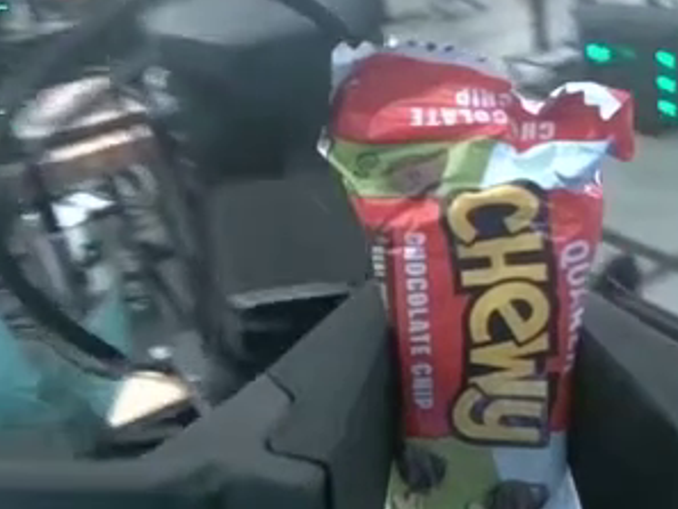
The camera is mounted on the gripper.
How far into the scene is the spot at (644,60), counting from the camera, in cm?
365.0 centimetres, roughly.
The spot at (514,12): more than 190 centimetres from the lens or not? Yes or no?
Yes
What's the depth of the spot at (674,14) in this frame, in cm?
353.1 centimetres from the camera.
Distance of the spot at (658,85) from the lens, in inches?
Estimated at 143.5 inches.
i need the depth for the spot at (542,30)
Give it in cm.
402.4 centimetres or so.
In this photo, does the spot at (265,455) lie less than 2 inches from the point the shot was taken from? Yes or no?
No
